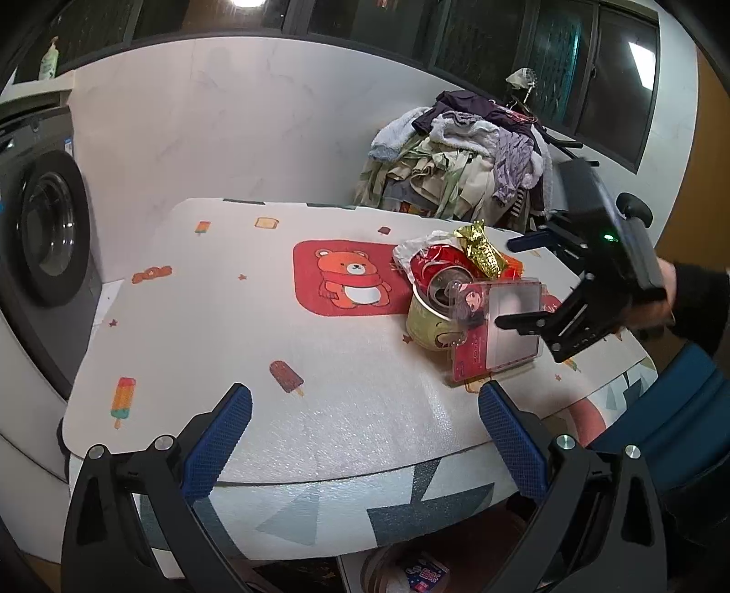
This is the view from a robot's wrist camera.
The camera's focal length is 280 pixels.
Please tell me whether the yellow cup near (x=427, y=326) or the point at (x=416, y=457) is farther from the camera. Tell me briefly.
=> The farther one is the yellow cup near (x=427, y=326).
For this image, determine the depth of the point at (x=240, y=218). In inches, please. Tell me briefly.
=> About 18.1 inches.
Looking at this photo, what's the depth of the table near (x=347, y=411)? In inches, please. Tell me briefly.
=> 9.1 inches.
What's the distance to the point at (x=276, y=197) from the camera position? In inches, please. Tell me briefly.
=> That's 43.9 inches.
